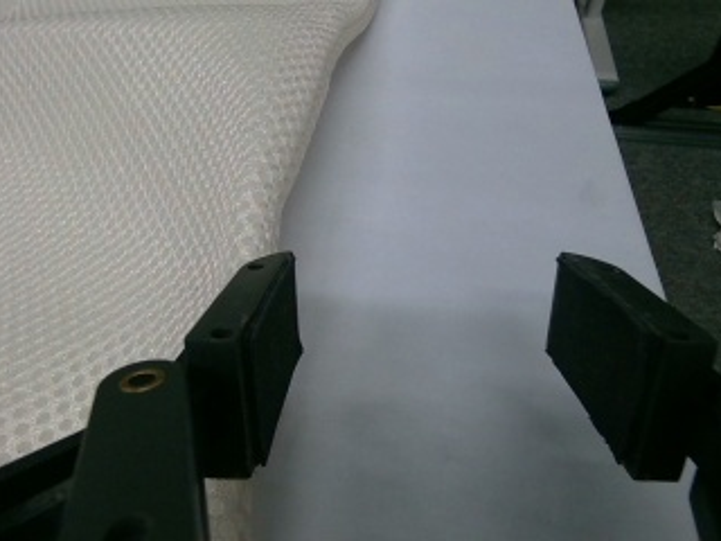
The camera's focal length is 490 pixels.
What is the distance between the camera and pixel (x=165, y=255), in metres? Around 0.151 m
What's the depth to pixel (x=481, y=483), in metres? Around 0.108 m
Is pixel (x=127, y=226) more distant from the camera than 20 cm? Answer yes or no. No
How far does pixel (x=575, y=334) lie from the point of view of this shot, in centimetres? Around 8.6 cm
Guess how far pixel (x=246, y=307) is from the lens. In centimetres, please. Around 7.8 cm
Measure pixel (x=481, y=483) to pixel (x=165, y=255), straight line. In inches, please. Around 4.3 in
